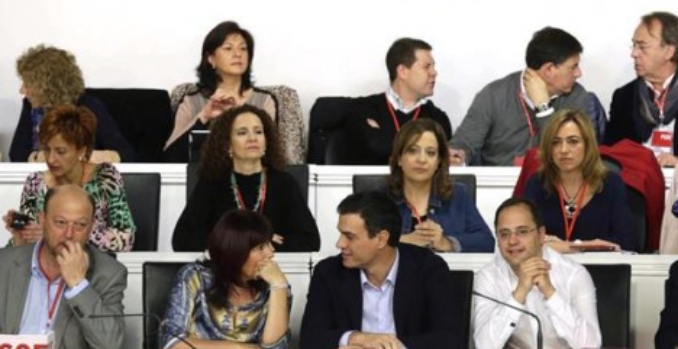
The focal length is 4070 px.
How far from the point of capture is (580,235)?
1584 centimetres

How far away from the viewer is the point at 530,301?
14197 millimetres

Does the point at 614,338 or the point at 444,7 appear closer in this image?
the point at 614,338

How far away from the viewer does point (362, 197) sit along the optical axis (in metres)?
14.3

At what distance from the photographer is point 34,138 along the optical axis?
1863 cm

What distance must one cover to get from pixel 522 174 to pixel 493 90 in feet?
7.49

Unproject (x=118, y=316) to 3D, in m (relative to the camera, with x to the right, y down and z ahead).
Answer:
(-0.72, 0.46, 13.24)

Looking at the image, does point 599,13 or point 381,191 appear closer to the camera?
point 381,191

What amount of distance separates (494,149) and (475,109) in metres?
0.21

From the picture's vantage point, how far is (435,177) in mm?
16059

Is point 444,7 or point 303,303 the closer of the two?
point 303,303

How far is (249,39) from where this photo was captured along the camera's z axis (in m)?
18.4

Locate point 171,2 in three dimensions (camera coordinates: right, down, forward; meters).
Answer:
(-0.87, -0.89, 21.10)

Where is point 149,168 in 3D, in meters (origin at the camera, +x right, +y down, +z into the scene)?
(-0.81, -0.02, 17.35)

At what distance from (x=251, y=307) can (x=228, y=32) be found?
14.2 feet

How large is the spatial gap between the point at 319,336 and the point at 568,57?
4841 mm

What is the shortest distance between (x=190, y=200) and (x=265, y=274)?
2022 mm

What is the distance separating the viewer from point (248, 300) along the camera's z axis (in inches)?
553

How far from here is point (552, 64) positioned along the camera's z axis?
18458 millimetres

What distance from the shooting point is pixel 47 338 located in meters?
11.0

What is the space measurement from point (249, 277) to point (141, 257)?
144cm
